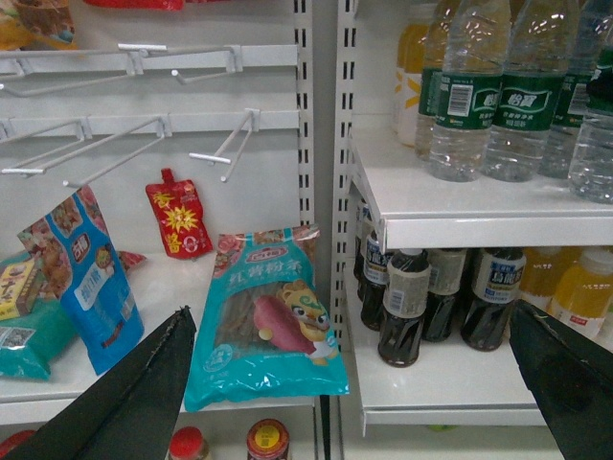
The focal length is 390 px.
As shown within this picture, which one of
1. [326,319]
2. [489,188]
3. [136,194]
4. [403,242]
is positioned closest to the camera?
[403,242]

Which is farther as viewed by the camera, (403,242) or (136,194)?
(136,194)

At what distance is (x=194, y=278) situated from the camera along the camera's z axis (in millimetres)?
707

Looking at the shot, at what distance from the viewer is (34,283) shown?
0.572 meters

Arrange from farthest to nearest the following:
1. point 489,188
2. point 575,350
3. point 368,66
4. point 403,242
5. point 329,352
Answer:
point 368,66 > point 329,352 > point 489,188 > point 403,242 > point 575,350

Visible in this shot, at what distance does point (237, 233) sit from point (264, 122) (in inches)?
9.33

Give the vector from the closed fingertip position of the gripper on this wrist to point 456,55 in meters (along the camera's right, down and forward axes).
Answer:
(0.141, -0.218, 0.298)

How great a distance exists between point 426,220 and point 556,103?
200 millimetres

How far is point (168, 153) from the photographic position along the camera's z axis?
68.0 centimetres

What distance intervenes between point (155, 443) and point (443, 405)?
54.1 cm

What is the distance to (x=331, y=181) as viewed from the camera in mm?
752

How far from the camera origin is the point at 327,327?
552mm

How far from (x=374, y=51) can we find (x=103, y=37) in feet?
1.358

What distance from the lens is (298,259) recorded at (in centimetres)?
67.2

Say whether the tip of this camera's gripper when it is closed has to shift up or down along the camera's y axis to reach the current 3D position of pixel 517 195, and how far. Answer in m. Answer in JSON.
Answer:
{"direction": "up", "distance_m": 0.073}

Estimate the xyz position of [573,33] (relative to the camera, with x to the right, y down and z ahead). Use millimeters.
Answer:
(264, -213, 386)

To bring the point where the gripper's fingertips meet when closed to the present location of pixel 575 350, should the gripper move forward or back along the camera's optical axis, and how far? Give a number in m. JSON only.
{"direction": "back", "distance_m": 0.021}

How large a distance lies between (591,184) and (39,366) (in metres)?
0.690

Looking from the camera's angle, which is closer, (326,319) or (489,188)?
(489,188)

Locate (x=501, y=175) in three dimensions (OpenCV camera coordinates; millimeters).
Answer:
(225, -79, 457)

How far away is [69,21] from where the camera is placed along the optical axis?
1.727ft

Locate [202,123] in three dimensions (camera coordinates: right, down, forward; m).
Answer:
(-0.184, -0.196, 0.634)

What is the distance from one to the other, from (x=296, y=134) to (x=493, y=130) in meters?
0.347

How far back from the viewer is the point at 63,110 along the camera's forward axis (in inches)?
24.27

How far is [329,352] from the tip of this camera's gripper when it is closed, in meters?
0.429

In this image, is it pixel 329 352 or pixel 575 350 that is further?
pixel 329 352

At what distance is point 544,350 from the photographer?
0.087 meters
